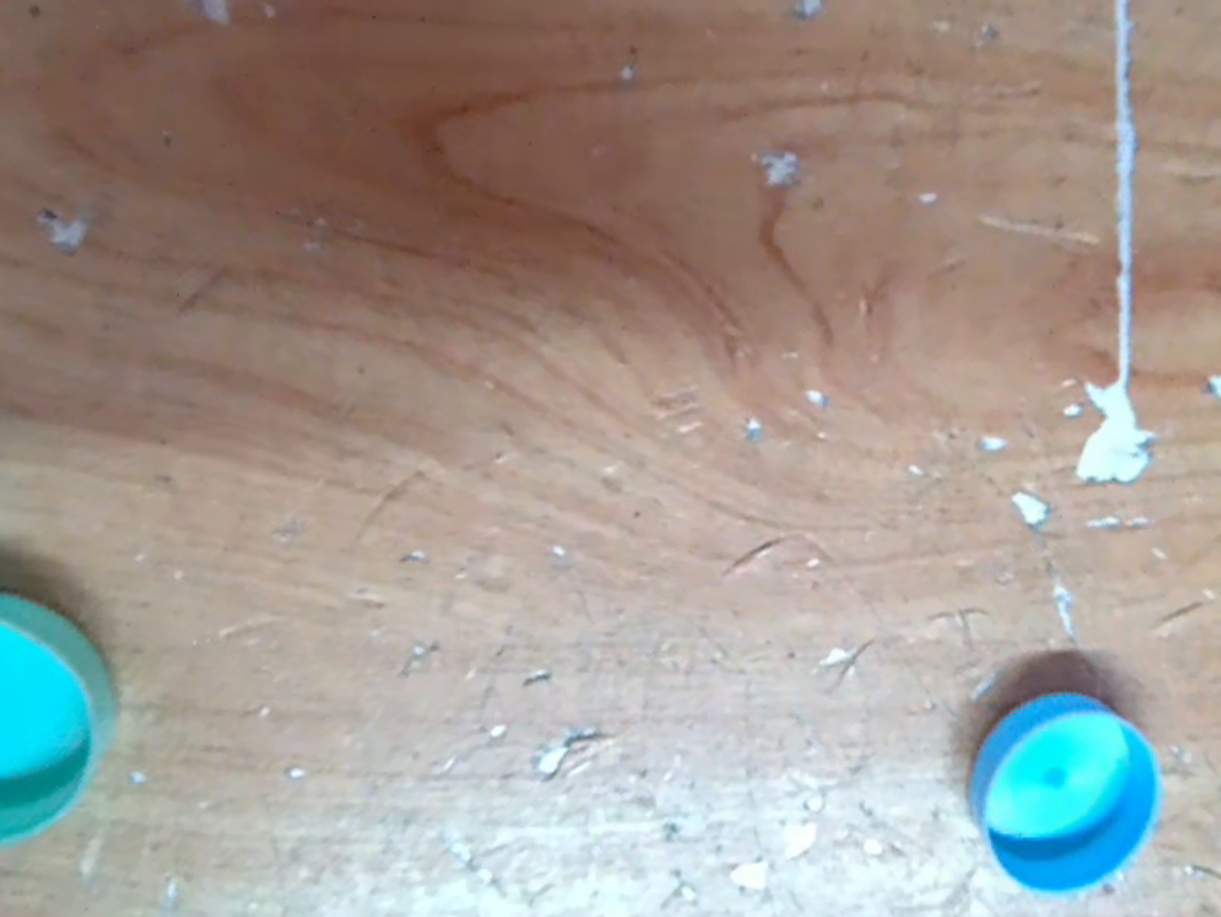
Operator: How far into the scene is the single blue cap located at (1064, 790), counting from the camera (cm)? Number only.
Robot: 17.3
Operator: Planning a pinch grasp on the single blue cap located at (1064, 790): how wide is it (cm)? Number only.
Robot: 2.7
